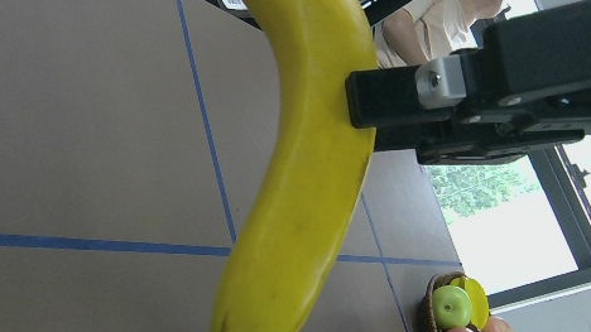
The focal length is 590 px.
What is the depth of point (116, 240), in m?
0.558
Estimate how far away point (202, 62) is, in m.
0.804
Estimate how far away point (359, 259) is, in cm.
92.4
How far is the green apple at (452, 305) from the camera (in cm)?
99.7
